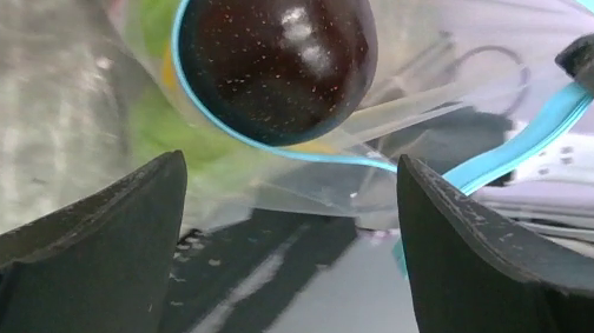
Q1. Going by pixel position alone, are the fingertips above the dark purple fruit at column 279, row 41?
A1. no

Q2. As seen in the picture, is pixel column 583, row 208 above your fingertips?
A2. no

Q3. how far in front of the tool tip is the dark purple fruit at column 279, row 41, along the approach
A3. 32 mm

